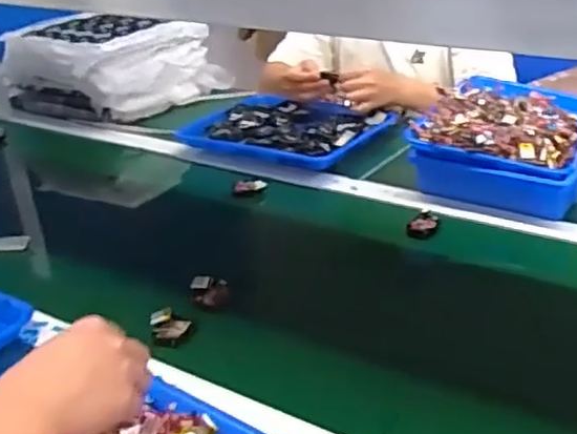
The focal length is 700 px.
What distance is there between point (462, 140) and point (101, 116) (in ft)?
2.326

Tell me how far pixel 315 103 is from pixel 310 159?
237 mm

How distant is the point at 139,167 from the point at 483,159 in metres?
0.679

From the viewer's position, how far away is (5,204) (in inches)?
63.83

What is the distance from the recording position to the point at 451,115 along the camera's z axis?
3.301 feet

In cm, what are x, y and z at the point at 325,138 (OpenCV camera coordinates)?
(6.0, -12.6, 111.0)

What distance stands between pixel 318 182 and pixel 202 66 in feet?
1.674

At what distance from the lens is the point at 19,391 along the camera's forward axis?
1.643 feet

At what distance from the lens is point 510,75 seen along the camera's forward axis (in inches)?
47.52

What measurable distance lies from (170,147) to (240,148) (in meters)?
0.167

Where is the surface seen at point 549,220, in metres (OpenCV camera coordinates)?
(0.342, 0.006, 0.887)

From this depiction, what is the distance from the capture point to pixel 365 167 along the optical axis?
1119mm

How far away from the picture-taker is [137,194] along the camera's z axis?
4.698 ft

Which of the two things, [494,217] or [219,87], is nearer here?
[494,217]

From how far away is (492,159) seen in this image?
0.893 meters

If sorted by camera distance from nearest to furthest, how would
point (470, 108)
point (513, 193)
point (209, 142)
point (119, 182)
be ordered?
point (513, 193), point (470, 108), point (209, 142), point (119, 182)

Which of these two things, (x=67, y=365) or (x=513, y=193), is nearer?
(x=67, y=365)

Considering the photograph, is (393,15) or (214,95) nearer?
(393,15)

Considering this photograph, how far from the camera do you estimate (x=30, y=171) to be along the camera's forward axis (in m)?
1.531

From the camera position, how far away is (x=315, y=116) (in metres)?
1.230

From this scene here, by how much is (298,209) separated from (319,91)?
28.3cm

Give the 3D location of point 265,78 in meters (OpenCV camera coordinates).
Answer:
(-0.045, -0.294, 1.485)

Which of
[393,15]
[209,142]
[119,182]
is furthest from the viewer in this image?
[119,182]
